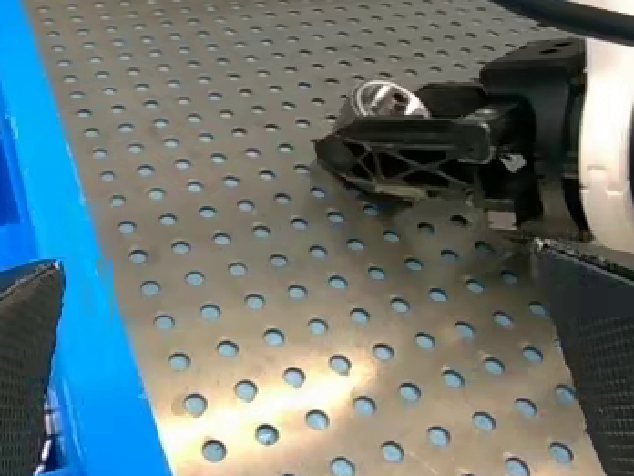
**Question:** What's farther from the viewpoint: point 434,427 or point 73,135?
**Answer:** Point 73,135, I'd say.

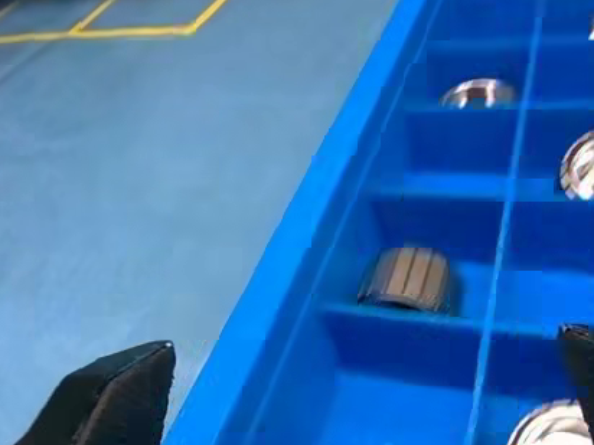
**Question:** What's farther from the viewpoint: point 456,59 or point 371,91?
**Answer:** Point 456,59, I'd say.

